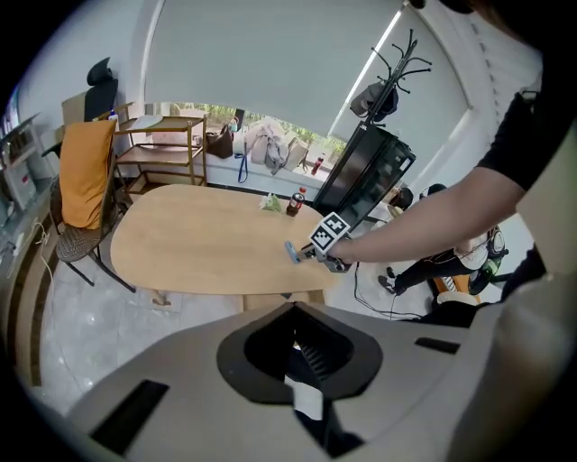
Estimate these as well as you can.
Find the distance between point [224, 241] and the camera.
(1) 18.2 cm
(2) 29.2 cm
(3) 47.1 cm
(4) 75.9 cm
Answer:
(3) 47.1 cm
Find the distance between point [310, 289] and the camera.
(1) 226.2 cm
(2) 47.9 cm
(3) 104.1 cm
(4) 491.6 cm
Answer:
(2) 47.9 cm
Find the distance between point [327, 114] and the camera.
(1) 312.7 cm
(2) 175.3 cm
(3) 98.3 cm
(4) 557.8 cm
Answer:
(3) 98.3 cm
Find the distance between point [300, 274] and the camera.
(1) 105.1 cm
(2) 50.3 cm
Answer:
(2) 50.3 cm
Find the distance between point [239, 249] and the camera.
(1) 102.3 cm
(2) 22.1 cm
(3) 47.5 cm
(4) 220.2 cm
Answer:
(3) 47.5 cm
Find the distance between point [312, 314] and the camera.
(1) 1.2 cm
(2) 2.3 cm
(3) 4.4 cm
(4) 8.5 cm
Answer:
(4) 8.5 cm
